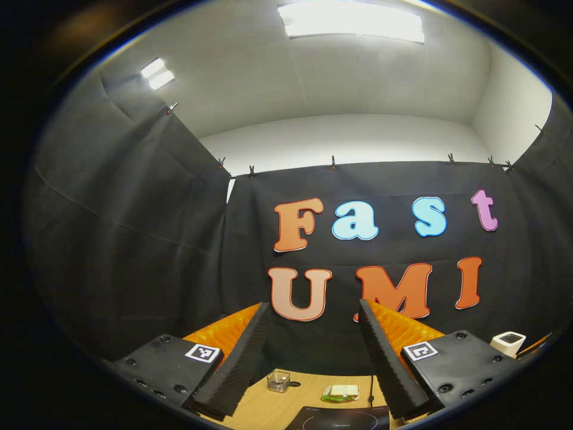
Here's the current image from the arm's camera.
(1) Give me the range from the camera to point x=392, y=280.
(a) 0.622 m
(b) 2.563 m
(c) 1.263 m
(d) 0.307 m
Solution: (a) 0.622 m
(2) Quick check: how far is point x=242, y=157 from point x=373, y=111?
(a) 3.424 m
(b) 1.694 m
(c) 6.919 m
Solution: (b) 1.694 m
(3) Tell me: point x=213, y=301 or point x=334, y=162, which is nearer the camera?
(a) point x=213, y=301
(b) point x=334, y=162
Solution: (a) point x=213, y=301
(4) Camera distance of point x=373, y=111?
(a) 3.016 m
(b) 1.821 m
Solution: (b) 1.821 m
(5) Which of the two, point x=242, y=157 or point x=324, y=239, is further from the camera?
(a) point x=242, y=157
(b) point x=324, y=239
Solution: (a) point x=242, y=157
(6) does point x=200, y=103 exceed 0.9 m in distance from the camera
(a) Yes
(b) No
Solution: (a) Yes
